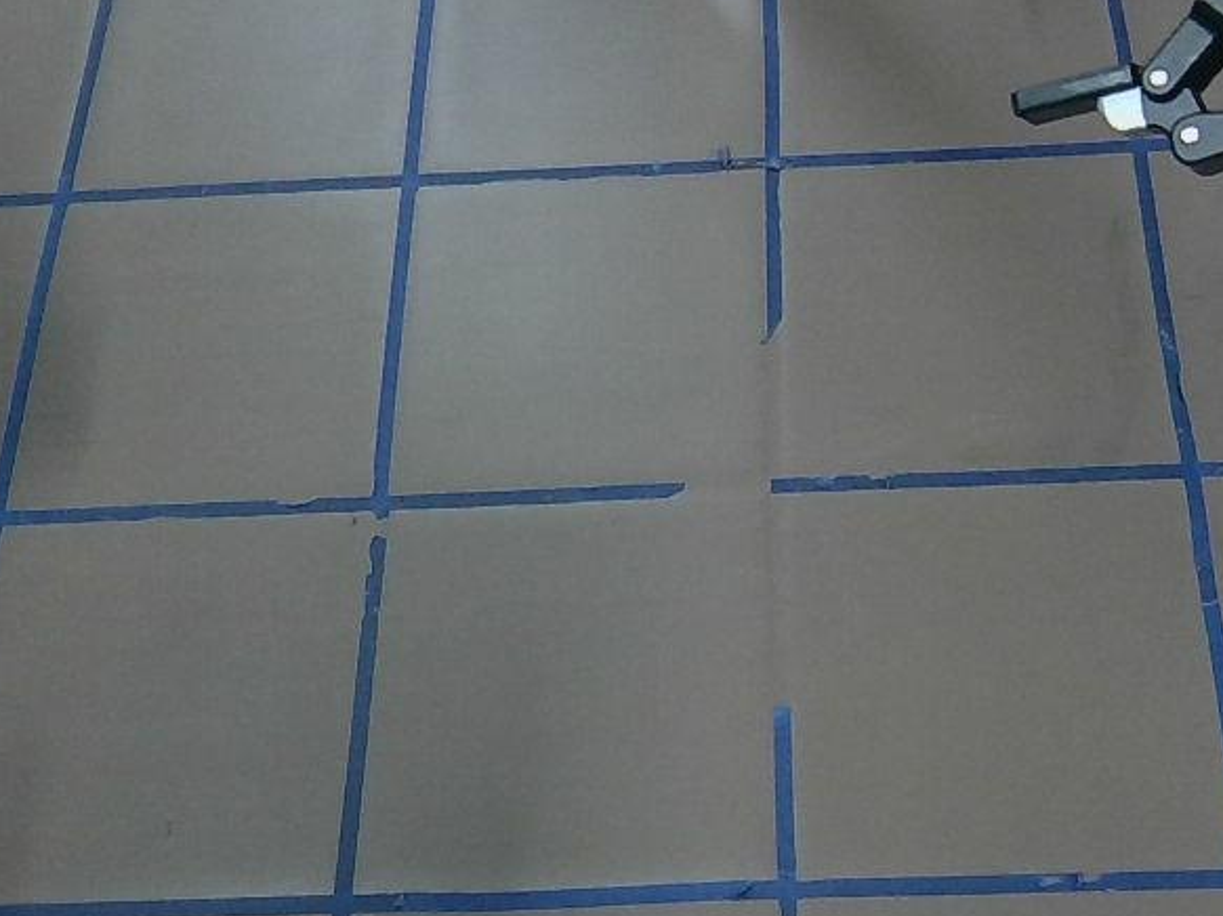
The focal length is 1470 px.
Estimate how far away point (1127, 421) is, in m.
0.891
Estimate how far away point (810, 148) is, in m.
0.987
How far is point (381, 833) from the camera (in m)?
0.808
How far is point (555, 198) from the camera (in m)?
0.984
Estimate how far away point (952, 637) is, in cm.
83.6
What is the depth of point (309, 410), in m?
0.922
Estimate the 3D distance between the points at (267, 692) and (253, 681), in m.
0.012
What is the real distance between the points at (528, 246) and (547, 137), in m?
0.089
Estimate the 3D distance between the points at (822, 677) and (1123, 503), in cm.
20.7
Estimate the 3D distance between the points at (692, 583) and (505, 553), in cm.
11.4
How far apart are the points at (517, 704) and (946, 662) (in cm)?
24.5
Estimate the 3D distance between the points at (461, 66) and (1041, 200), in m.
0.415
